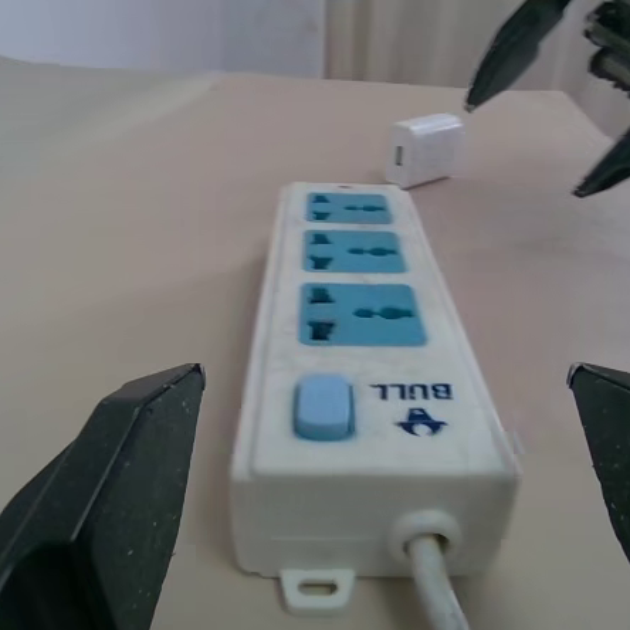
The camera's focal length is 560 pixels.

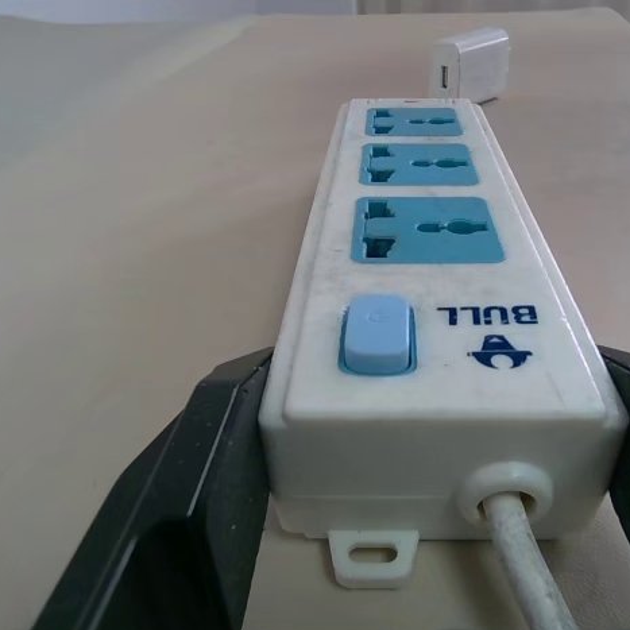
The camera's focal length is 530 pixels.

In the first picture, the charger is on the right.
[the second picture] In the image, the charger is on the right.
